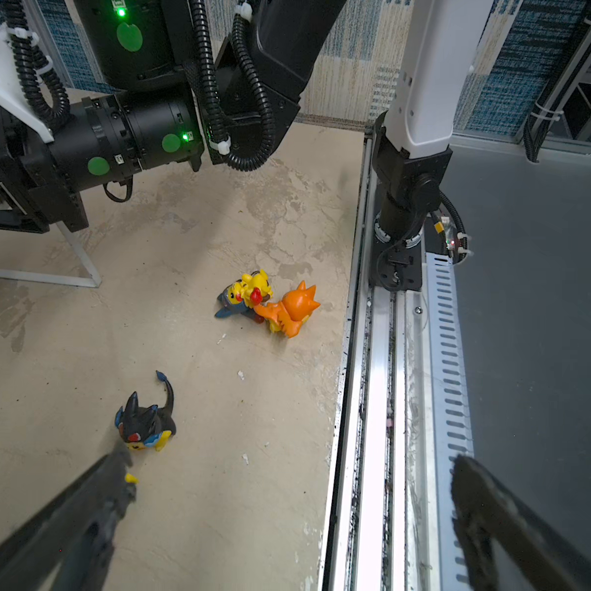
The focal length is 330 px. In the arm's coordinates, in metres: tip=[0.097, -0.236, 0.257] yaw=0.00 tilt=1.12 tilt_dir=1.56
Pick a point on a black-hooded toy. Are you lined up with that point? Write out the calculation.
Black-hooded toy: pixel (144, 426)
Where the gripper would land if lowered vertically: (285, 532)
Gap right in the image ≈ -0.121 m
Gap up in the image ≈ 0.069 m
Image right, in the arm's axes = (cos(yaw), sin(yaw)) = (cos(0.00), sin(0.00)) = (1.000, 0.000)
Image up, in the arm's axes = (-sin(yaw), cos(yaw)) = (0.000, 1.000)
Move = gap right * image right + gap up * image up = -0.121 * (1.000, 0.000) + 0.069 * (0.000, 1.000) = (-0.121, 0.069) m
Goal = tip + move = (0.097, -0.236) + (-0.121, 0.069) = (-0.024, -0.167) m
Distance to move = sqrt((-0.121)^2 + 0.069^2) = 0.139 m
Lined up (within 0.02 m)? 0.139 >= 0.02, so no
